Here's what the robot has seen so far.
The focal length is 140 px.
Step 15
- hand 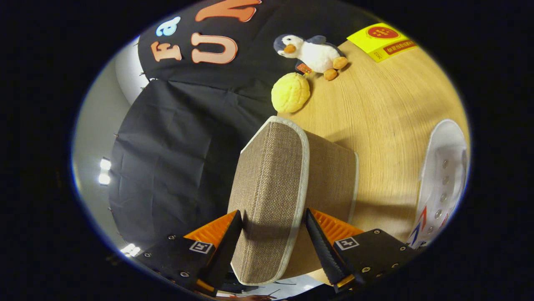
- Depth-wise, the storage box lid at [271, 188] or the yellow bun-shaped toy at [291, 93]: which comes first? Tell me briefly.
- I'd say the storage box lid.
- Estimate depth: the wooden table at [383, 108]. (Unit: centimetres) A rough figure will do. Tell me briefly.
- Depth: 17 cm.
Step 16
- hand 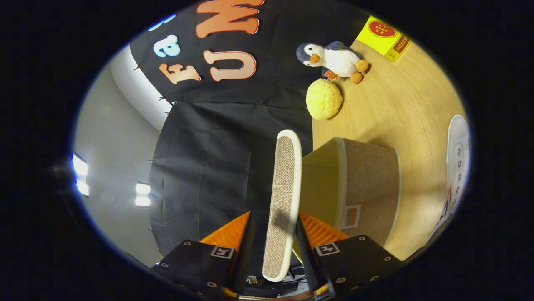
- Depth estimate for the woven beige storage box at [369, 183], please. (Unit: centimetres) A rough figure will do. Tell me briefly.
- Estimated at 16 cm.
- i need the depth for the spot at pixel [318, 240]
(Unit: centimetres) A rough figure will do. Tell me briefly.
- The depth is 8 cm.
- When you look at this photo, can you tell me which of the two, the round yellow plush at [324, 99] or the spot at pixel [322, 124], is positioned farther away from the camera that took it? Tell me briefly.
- That would be the spot at pixel [322, 124].
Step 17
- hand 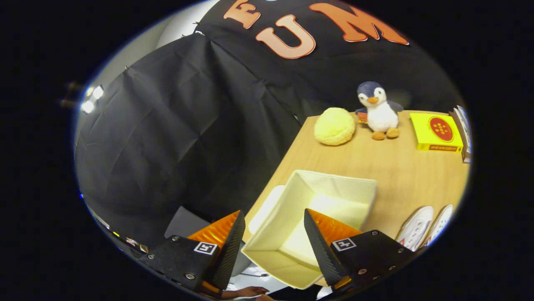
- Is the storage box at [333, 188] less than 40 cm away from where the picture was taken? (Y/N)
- Y
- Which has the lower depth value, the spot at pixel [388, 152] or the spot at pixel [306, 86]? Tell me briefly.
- The nearer one is the spot at pixel [388, 152].
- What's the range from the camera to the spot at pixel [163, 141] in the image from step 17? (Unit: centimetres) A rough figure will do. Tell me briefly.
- It's roughly 61 cm from the lens.
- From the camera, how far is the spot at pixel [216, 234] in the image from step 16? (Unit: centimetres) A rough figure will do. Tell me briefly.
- About 9 cm.
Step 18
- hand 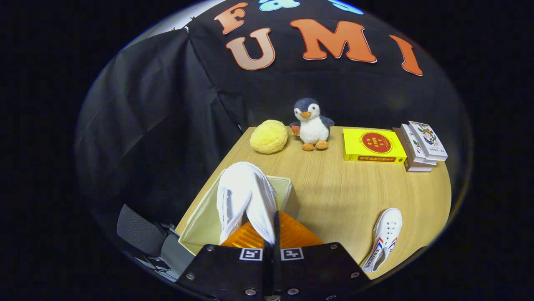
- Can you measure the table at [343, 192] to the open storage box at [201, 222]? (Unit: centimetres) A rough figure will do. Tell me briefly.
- That's roughly 39 cm.
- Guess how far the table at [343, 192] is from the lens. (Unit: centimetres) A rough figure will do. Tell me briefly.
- It's 36 cm away.
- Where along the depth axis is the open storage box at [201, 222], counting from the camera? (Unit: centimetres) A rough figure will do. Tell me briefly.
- Estimated at 25 cm.
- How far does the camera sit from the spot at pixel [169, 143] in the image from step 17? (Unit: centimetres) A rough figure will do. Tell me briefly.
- That's 63 cm.
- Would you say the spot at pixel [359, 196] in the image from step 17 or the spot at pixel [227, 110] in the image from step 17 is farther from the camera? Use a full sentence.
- The more distant is the spot at pixel [227, 110] in the image from step 17.
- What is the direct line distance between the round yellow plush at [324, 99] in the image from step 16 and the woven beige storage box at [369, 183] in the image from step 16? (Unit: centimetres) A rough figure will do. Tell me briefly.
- roughly 36 cm
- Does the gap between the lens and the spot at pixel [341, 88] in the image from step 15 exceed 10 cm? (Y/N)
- Y
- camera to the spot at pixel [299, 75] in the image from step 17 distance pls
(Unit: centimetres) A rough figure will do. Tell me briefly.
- Approximately 68 cm.
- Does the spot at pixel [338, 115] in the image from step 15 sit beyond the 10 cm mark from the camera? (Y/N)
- Y
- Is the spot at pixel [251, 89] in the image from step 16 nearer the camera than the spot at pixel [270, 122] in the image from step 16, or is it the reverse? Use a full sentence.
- I'd say the spot at pixel [251, 89] in the image from step 16.
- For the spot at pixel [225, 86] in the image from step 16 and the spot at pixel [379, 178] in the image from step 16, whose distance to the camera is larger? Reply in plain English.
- Probably the spot at pixel [225, 86] in the image from step 16.
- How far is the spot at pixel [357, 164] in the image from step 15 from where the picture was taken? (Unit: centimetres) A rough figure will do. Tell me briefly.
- Its depth is about 21 cm.
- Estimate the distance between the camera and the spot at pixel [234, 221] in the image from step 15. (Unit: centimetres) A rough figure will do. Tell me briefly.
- Close to 12 cm.
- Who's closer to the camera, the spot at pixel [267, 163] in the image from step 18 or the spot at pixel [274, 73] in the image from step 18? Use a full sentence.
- The spot at pixel [267, 163] in the image from step 18 is nearer the lens.
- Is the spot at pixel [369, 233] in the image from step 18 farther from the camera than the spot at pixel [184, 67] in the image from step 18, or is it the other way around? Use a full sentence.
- The farther one is the spot at pixel [184, 67] in the image from step 18.
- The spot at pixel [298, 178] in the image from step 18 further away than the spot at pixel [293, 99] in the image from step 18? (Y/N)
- N
